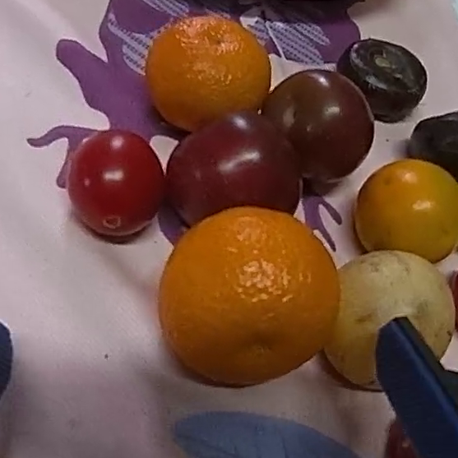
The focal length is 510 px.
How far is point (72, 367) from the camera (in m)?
0.13
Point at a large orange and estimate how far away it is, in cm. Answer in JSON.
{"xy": [247, 296], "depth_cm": 11.0}
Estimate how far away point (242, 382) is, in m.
0.12
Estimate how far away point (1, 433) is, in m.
0.11
